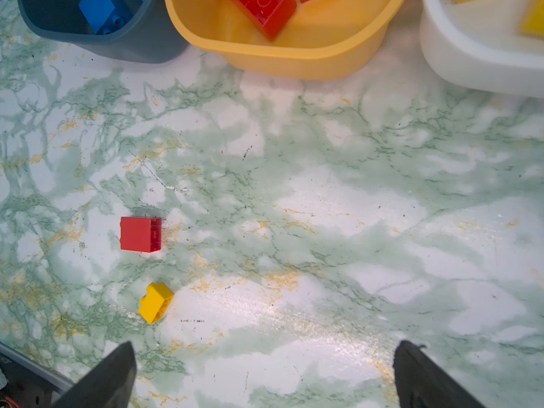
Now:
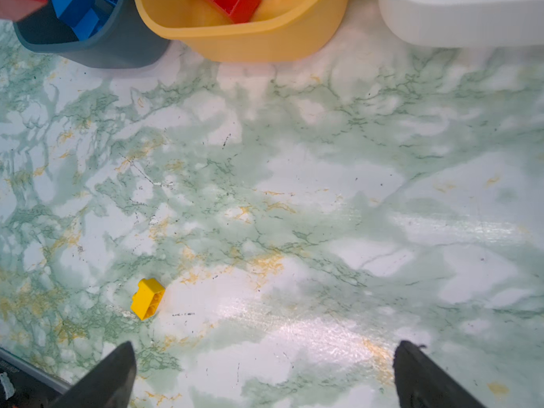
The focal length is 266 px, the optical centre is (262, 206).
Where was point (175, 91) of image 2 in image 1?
[193, 93]
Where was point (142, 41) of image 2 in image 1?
[161, 36]
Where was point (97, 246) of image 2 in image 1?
[100, 243]
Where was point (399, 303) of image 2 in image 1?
[411, 329]
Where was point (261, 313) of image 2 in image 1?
[274, 327]
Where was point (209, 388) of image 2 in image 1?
[215, 393]
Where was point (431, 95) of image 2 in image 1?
[461, 134]
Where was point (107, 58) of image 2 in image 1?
[124, 53]
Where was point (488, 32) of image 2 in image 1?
[530, 87]
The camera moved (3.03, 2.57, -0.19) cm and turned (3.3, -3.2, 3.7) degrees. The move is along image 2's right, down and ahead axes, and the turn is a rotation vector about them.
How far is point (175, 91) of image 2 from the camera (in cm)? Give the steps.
In image 1: (193, 93)
Lens distortion: small, but non-square pixels can throw off triangulation
Depth ≈ 26.8 cm
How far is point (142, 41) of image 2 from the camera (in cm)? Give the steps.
In image 1: (161, 36)
Lens distortion: small, but non-square pixels can throw off triangulation
Depth ≈ 24.2 cm
